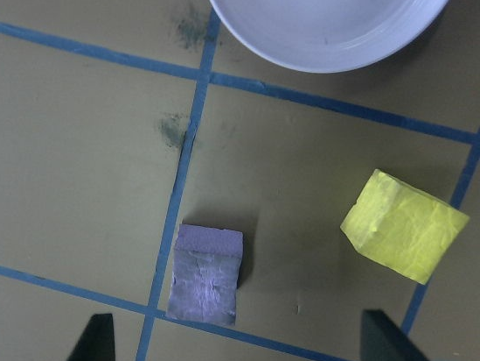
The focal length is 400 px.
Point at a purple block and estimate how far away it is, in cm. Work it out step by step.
Location: (205, 274)
Opposite edges: (200, 322), (211, 228)
Size in pixels = sqrt((211 - 200)^2 + (322 - 228)^2) = 95 px
True size: about 8.2 cm
Distance = focal length * true size / size in pixels = 400 * 8.2 / 95 = 34.5 cm
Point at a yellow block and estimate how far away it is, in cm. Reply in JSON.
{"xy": [405, 225], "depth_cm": 30.4}
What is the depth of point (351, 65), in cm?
31.5
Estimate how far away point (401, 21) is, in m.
0.315
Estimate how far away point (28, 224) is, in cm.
40.2
